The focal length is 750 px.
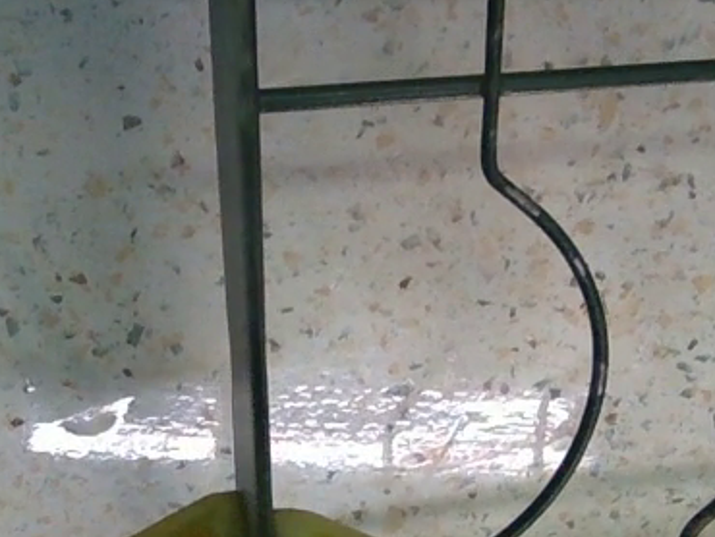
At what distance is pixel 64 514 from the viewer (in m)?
0.128

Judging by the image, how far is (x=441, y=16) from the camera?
0.121 metres

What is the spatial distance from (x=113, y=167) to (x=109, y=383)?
0.121ft

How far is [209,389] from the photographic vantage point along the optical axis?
0.128 meters

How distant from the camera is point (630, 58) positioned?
13.0cm

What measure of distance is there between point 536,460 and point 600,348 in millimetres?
24

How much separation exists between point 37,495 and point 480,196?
92mm

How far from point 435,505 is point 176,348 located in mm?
58

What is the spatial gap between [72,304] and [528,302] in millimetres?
78

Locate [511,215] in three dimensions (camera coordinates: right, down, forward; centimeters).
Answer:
(2.6, -0.9, 13.2)

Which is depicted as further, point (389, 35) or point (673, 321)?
point (673, 321)

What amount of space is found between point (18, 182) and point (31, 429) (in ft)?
0.139

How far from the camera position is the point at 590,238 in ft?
0.448

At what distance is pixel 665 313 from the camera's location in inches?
5.66

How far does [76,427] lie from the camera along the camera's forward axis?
124mm

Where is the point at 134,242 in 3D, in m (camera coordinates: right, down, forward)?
(-0.036, -0.004, 0.118)

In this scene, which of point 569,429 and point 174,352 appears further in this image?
point 569,429

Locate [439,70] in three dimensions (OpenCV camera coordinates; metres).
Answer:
(0.013, -0.032, 0.123)

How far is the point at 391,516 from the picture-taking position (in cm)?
14.2

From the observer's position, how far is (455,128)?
0.126 metres

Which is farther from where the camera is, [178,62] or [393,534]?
[393,534]
